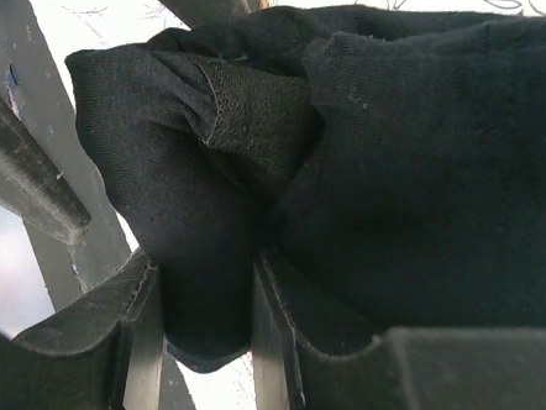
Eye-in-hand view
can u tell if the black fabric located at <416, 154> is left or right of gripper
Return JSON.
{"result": "right"}
